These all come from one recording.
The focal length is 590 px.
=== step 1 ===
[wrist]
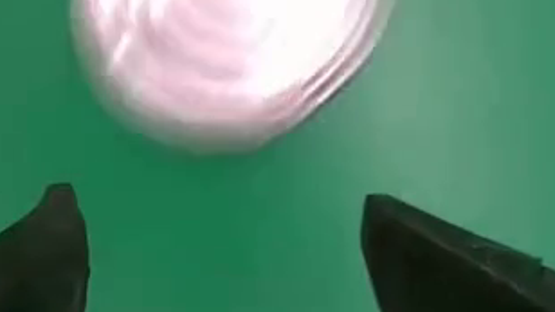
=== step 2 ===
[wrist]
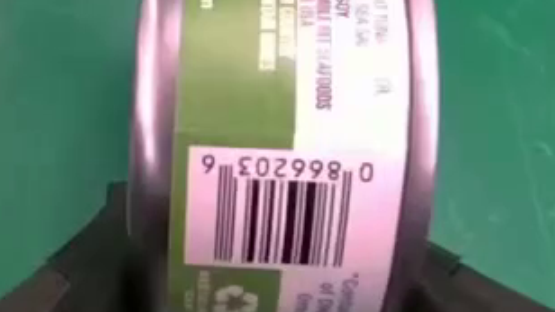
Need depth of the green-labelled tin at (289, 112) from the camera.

6.7 centimetres.

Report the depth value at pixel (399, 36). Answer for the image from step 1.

20.6 centimetres.

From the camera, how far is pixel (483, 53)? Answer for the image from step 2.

17.8 centimetres.

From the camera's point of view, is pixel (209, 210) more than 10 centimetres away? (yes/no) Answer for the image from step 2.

No.

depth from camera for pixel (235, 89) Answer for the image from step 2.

6.7 centimetres.

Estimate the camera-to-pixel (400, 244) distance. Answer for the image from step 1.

9.9 centimetres.

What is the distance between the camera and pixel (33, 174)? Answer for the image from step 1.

18.6 centimetres.

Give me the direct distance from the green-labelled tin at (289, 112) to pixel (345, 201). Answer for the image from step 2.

1.2 centimetres.

